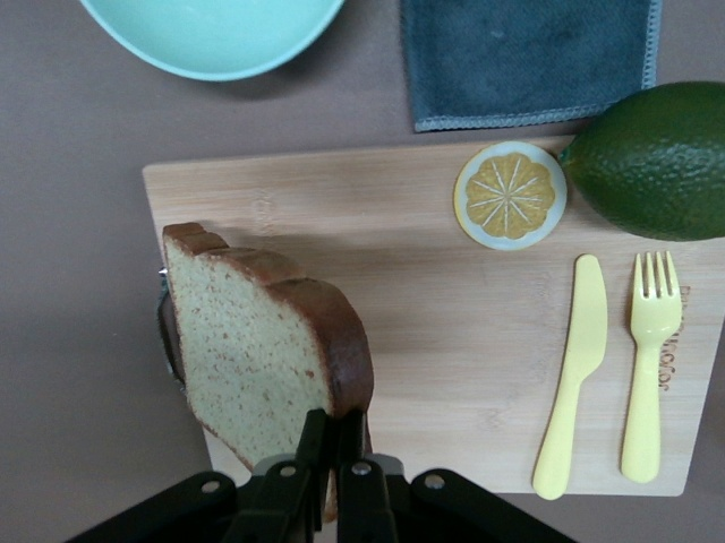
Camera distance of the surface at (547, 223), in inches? 9.3 inches, roughly.
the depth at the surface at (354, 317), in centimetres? Its depth is about 16.0 centimetres.
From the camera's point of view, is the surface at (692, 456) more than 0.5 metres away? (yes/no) No.
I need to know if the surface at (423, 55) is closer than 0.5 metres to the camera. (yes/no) Yes.
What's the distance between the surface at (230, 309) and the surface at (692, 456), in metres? Estimated: 0.312 metres.
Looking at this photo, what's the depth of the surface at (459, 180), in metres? It's 0.234 metres away.
